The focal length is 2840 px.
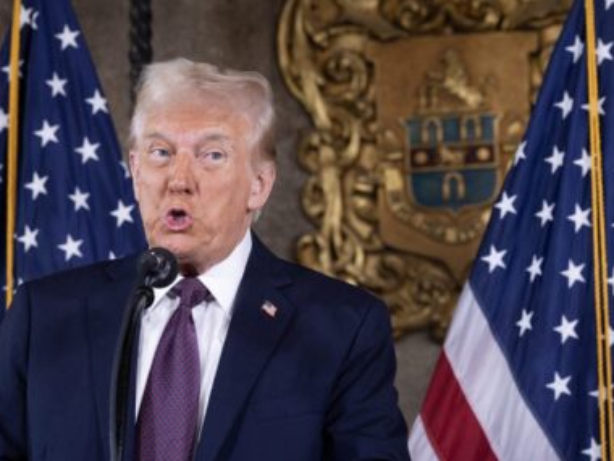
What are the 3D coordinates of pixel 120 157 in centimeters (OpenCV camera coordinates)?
(-49, -19, 742)

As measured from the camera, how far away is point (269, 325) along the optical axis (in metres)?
4.47

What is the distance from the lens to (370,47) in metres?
8.30

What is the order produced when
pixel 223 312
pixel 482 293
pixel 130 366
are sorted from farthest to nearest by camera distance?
pixel 482 293, pixel 223 312, pixel 130 366

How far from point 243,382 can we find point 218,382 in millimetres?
39

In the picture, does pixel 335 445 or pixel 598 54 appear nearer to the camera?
pixel 335 445

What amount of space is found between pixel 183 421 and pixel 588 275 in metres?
2.73

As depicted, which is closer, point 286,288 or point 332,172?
point 286,288

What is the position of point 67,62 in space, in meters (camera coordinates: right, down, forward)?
(-0.63, -0.44, 7.51)

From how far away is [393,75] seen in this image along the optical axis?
324 inches

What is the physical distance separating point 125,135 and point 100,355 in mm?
4000

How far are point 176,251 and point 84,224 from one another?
291cm

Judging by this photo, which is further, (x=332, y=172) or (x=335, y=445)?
(x=332, y=172)

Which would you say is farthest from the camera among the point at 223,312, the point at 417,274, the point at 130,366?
the point at 417,274

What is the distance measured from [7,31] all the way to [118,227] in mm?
772

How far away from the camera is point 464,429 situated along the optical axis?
672 cm

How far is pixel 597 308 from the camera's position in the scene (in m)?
6.68

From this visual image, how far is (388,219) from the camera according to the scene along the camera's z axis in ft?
26.7

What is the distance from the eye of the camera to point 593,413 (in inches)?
262

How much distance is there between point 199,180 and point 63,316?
31cm

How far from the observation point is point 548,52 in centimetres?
809

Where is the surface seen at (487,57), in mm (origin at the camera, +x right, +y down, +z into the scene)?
(514, -494, 8122)

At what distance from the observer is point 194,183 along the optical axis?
174 inches
